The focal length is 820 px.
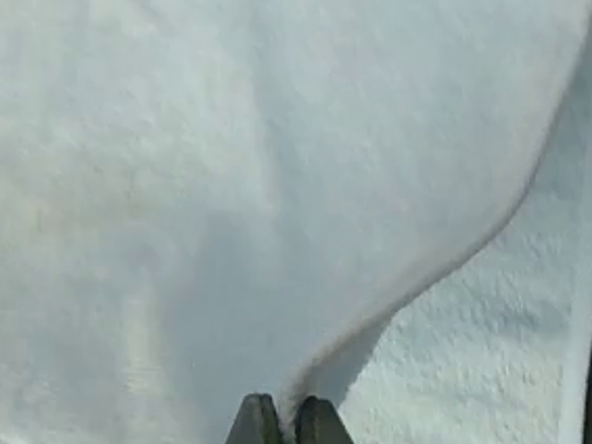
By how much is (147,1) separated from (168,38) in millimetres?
16

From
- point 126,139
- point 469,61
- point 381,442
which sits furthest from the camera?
point 126,139

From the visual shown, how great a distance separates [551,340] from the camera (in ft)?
0.730

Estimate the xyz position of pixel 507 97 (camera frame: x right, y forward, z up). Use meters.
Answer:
(0.055, 0.217, 0.032)

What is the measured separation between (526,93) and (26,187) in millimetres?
178

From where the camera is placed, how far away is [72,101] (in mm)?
296

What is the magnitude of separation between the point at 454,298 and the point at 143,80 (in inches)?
4.95

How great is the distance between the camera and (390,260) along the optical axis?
23.2cm

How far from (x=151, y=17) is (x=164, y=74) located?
0.066 ft

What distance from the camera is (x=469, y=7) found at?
220 millimetres

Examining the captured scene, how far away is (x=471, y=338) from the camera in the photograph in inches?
9.29

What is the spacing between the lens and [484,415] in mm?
236

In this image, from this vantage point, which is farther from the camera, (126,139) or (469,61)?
(126,139)

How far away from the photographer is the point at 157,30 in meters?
0.276

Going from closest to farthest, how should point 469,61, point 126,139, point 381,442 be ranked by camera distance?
point 469,61, point 381,442, point 126,139

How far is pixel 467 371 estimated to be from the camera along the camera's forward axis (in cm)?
23.8

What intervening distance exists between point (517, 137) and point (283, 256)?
7.7 centimetres

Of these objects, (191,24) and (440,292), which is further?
(191,24)

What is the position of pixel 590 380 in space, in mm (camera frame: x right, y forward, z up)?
(80, 218, -43)

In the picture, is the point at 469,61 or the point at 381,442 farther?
the point at 381,442

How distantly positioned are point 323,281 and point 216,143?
0.056 metres

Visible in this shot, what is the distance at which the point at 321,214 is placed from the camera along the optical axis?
0.243m

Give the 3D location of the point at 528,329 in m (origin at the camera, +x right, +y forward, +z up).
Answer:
(0.065, 0.226, -0.030)
